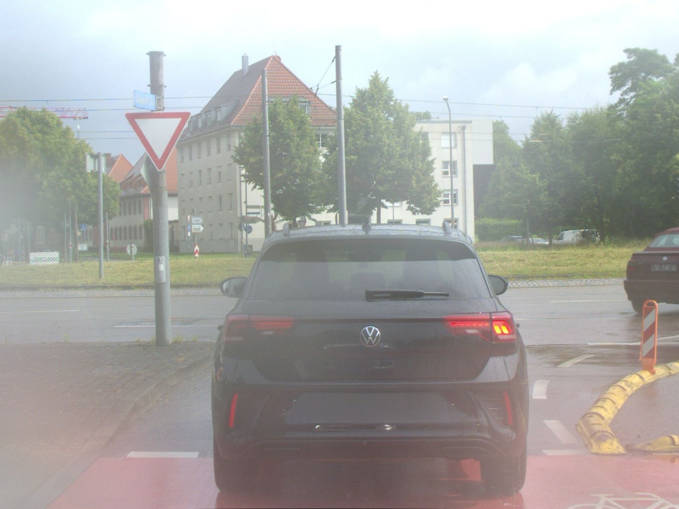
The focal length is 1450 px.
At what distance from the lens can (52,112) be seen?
58.8ft

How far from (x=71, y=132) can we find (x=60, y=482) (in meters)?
9.67

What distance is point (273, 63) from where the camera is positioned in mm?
18010

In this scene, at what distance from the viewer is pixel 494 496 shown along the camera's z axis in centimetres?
754

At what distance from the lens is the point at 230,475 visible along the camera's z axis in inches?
299

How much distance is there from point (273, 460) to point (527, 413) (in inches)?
53.2

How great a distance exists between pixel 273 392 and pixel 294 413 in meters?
0.16

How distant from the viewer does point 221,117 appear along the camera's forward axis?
18.1 metres

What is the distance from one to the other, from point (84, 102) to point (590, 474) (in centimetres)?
1045

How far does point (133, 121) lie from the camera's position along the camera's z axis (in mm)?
17930

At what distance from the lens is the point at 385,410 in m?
7.52

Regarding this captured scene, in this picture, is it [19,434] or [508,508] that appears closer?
[508,508]

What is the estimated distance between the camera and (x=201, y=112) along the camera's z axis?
59.2 ft

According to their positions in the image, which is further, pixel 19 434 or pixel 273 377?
pixel 19 434

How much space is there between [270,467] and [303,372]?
515 millimetres

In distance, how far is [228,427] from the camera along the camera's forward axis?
762 cm

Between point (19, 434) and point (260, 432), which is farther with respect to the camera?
point (19, 434)

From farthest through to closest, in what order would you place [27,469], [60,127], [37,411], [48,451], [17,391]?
[60,127] > [17,391] > [37,411] > [48,451] > [27,469]

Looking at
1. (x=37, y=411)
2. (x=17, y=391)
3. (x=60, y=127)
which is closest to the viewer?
(x=37, y=411)

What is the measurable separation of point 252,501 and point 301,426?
468 millimetres

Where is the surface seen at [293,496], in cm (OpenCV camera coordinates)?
(-24, 126, 760)

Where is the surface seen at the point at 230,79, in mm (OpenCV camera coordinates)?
(-1350, -2157, 18015)

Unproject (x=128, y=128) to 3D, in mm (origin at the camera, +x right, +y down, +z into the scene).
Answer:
(-2614, -1554, 17992)
